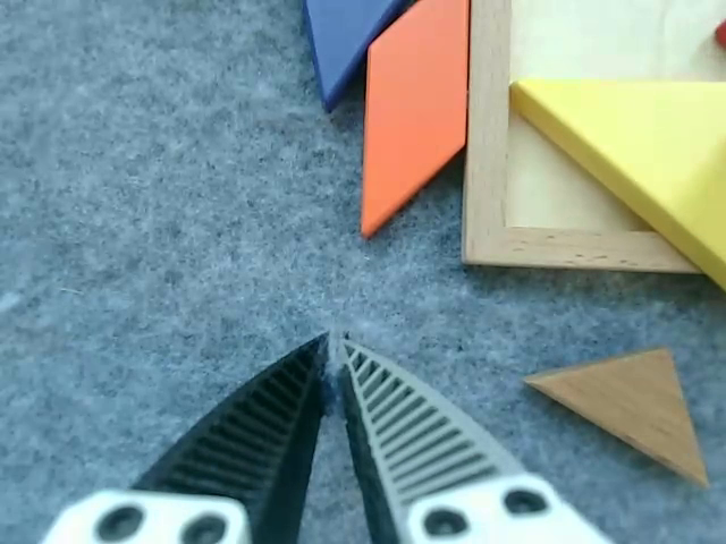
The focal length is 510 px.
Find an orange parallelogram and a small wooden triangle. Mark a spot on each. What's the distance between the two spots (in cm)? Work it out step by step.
Orange parallelogram: at (420, 57), depth ≈ 12.4 cm
Small wooden triangle: at (629, 396), depth ≈ 11.7 cm
Difference across the image ≈ 9.3 cm
Depth difference = 12.4 - 11.7 = 0.7 cm
Total distance = sqrt(difference across the image^2 + depth difference^2) = sqrt(9.3^2 + 0.7^2) = 9.3 cm
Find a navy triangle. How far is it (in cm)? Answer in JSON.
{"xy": [344, 27], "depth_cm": 12.5}
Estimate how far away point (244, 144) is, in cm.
13.5
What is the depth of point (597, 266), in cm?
12.0
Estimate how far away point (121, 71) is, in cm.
13.8
